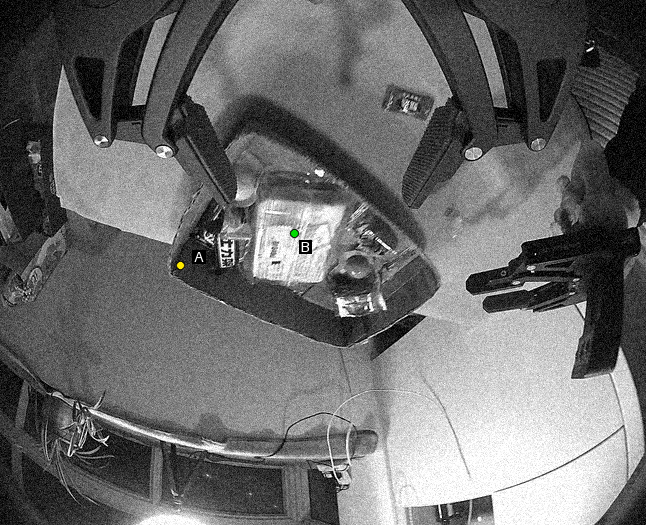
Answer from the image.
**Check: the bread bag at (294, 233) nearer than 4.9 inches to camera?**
No

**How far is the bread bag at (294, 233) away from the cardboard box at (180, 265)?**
5.0 inches

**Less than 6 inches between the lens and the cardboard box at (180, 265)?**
No

